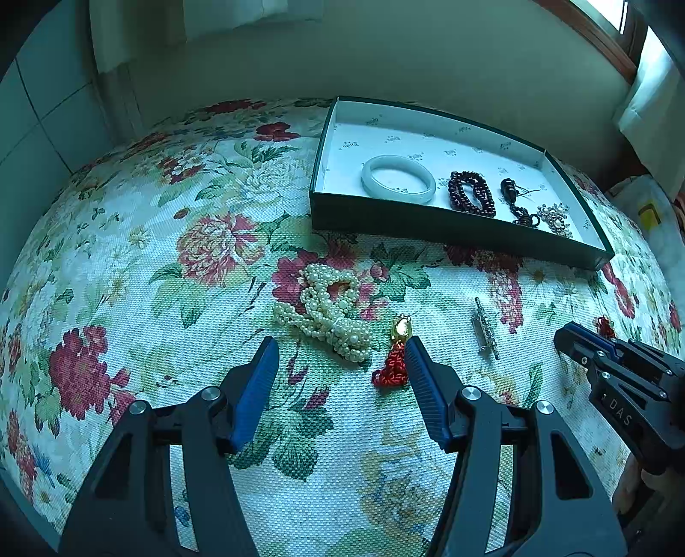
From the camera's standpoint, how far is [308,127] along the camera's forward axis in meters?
0.321

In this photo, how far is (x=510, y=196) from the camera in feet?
0.766

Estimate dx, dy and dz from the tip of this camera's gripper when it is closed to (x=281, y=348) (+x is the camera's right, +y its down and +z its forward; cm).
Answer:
(-3.4, 0.6, 1.4)

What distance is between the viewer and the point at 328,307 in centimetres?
14.5

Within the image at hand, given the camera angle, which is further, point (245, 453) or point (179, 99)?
point (179, 99)

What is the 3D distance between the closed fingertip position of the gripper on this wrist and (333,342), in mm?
10

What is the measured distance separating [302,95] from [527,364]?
1.811 feet

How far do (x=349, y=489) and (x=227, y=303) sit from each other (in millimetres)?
131

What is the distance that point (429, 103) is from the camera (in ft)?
1.460

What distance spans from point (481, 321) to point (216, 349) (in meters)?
0.165

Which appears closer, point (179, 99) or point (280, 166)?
point (280, 166)

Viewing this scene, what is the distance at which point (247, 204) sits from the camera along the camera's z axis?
0.206m

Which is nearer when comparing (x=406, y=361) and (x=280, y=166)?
(x=406, y=361)

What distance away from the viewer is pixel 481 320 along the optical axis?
152 millimetres

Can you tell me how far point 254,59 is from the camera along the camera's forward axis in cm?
36.1

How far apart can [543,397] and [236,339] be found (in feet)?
0.690

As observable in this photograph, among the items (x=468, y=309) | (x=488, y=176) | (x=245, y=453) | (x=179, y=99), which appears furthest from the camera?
(x=179, y=99)

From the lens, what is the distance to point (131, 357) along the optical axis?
0.416 feet

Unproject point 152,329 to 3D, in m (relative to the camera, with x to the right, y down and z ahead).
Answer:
(-0.126, 0.035, 0.140)

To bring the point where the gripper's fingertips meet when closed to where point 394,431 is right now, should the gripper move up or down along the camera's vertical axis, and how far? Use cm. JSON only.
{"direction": "down", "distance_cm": 4.8}

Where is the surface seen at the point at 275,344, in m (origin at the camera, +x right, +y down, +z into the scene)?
(-0.031, 0.031, 0.117)

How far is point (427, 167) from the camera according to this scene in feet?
0.834

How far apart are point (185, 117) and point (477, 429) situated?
555 mm

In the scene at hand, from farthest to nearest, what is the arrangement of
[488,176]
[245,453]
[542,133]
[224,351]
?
1. [542,133]
2. [488,176]
3. [224,351]
4. [245,453]

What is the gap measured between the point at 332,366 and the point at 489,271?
141 mm

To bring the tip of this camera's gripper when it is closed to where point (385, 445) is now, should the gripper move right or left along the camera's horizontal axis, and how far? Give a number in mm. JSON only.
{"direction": "right", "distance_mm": 23}

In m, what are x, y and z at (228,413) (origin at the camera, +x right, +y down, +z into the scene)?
(-0.036, 0.043, 0.070)
